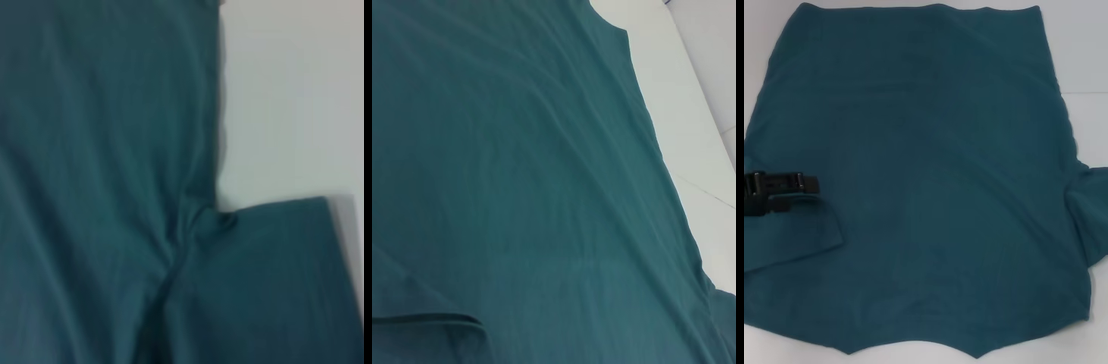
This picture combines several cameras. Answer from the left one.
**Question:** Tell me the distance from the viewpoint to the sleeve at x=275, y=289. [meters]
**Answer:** The sleeve at x=275, y=289 sits about 0.235m away.

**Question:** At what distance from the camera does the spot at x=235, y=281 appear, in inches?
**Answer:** It's 9.8in away.

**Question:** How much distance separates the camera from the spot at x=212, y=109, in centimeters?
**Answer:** Around 30.6cm.

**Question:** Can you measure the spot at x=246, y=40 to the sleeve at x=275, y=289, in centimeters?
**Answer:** Close to 17.3cm.

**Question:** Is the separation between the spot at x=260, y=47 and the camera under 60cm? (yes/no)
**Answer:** Yes.

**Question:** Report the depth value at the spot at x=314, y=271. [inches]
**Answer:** 8.9in or so.

